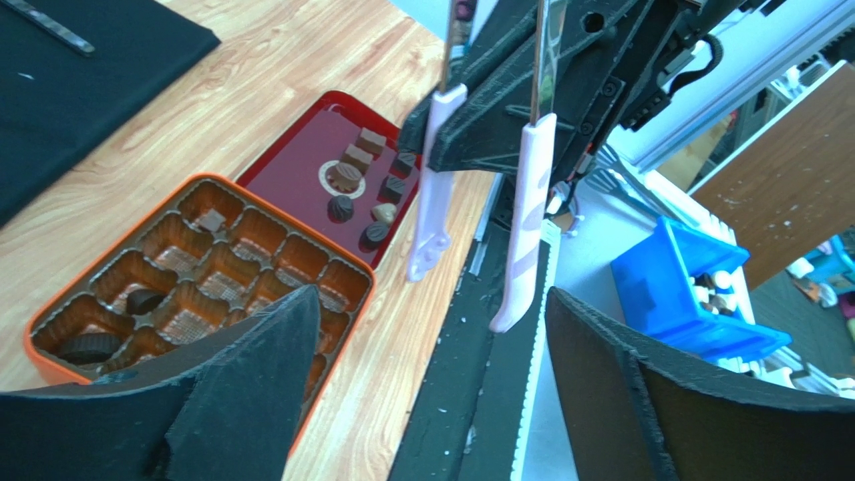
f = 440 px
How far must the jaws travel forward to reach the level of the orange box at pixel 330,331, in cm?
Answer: 10.1 cm.
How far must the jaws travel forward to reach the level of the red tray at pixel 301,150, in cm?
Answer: 32.3 cm.
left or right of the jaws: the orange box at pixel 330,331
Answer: Left.
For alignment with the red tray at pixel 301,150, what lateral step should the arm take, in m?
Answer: Left 0.155 m.
